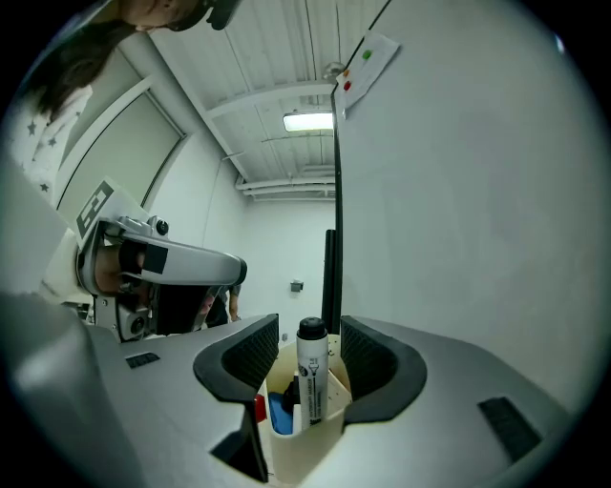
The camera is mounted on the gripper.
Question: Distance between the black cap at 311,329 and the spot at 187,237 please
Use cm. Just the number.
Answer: 186.3

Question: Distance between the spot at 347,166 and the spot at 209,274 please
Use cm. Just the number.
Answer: 26.3

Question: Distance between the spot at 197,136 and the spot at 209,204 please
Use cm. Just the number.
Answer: 89.7

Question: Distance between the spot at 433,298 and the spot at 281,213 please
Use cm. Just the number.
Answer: 250.9

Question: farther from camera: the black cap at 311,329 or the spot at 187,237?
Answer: spot at 187,237

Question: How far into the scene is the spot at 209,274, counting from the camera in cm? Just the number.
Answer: 9.1

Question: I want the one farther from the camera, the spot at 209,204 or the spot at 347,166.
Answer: spot at 209,204

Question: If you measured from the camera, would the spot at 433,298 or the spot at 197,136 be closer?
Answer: spot at 433,298

